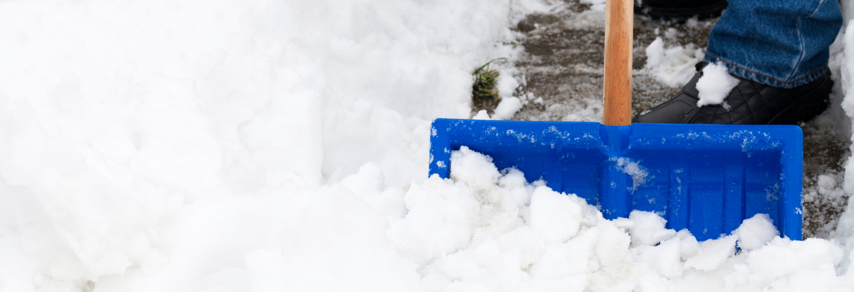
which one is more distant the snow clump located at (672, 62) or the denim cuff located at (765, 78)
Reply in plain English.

My answer is the snow clump.

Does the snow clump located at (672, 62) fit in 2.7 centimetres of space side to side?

nope

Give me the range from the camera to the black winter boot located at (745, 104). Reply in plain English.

The black winter boot located at (745, 104) sits about 74.9 centimetres away.

